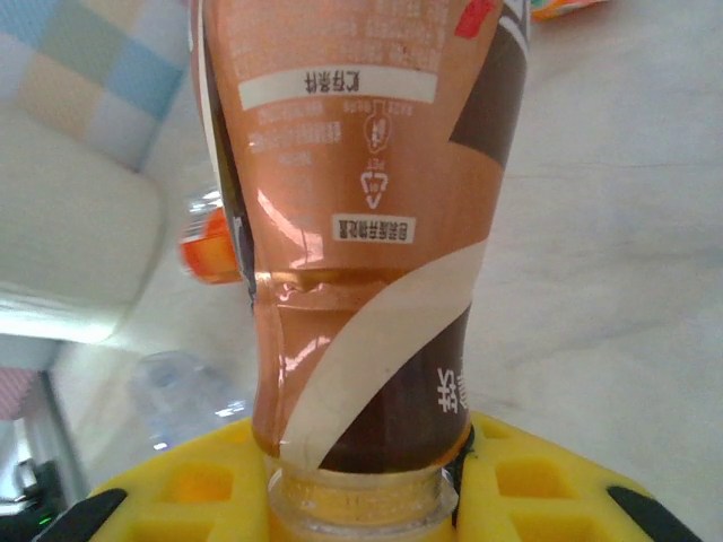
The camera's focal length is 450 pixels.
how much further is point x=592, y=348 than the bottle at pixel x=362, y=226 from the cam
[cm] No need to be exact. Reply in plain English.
Looks like 12cm.
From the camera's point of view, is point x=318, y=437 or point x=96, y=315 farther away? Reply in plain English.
The more distant is point x=96, y=315.
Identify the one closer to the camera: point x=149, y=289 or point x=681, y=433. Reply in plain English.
Point x=681, y=433 sits closer.
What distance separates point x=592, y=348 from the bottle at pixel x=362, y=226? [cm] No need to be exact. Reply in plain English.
Best guess: 16cm.
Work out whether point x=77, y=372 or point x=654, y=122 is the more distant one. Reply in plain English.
Farther: point x=77, y=372
